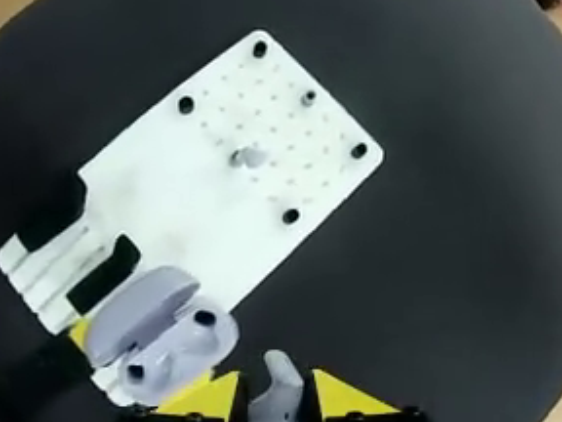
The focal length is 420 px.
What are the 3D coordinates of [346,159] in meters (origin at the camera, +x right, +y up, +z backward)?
(0.053, 0.043, -0.334)

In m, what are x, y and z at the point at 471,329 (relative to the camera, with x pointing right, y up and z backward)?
(0.173, -0.107, -0.337)

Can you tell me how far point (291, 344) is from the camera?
12.15 inches

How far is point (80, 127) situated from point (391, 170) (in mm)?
264

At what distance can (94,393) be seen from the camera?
273mm

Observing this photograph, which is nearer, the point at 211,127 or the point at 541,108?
the point at 211,127

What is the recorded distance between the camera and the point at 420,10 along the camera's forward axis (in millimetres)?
385

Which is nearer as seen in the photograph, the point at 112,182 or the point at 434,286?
the point at 112,182

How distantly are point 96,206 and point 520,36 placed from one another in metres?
0.494

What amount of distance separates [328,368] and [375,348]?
0.139ft

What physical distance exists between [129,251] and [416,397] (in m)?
0.263

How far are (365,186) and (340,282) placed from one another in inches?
3.24

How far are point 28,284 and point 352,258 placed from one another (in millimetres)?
259

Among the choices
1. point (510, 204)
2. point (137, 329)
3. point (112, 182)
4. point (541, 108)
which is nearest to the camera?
point (137, 329)

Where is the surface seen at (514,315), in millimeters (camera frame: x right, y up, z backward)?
(227, -100, -347)

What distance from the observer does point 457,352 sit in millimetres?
331

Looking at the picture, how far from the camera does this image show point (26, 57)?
0.307m

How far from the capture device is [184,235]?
0.302 meters

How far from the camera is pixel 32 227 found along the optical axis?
0.257 meters

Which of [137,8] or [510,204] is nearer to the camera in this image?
[137,8]

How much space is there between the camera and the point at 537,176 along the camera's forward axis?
37.7 centimetres

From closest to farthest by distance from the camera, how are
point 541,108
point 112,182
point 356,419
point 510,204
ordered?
point 356,419, point 112,182, point 510,204, point 541,108

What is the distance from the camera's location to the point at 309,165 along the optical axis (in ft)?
1.076
